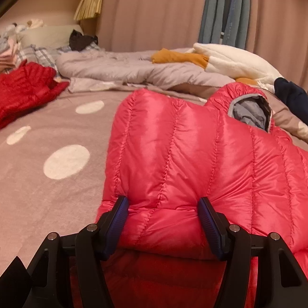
Query: What's farther from the viewpoint: point (89, 184) or point (173, 39)?
Result: point (173, 39)
Query: Tell me the distance from the viewpoint to the grey quilt seen at (118, 66). (Unit: millimeters)
Result: roughly 485 mm
Query: depth from camera for point (131, 149)
(Unit: millimeters)
Result: roughly 114 mm
Query: In this image, is point (131, 49) over 3000 mm away from the camera? Reply YES or NO.
Result: NO
Query: Is point (170, 92) nearer than 700 mm to the camera or not? Reply YES or NO.
Result: YES
Query: Please determine how far apart the grey quilt seen at (118, 66) and point (89, 184) are. (Unit: millimeters)
Result: roughly 511 mm
Query: Taking 260 mm as the threshold, is point (185, 206) beyond it from the camera? Reply YES or NO.
Result: NO
Query: Could you estimate how far point (152, 151) is from the camera (millimeters)?
Result: roughly 110 mm
